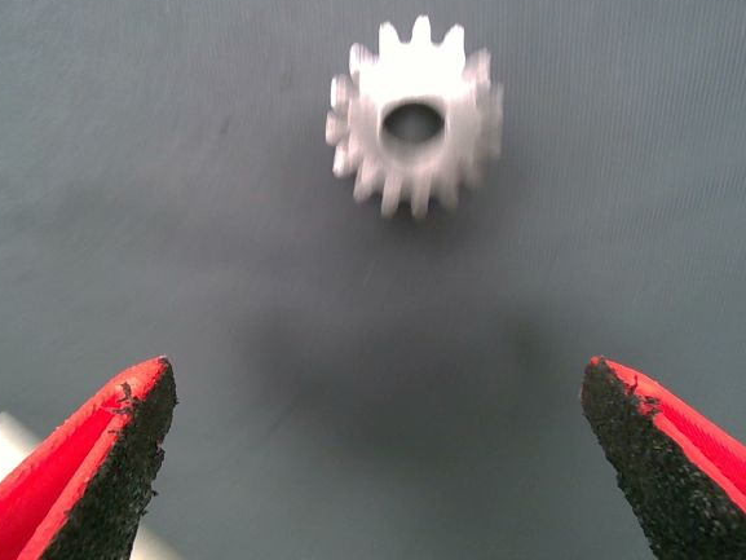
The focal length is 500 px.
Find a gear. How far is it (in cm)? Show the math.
Pixel: (414, 74)
Edge pixels: (413, 29), (413, 214)
Size in the image = 214 - 29 = 185 px
Actual size: about 4.7 cm
Distance = focal length * actual size / size in the image = 500 * 4.7 / 185 = 12.7 cm
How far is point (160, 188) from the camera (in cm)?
15.4
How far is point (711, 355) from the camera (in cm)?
15.8
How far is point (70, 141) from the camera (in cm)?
15.1
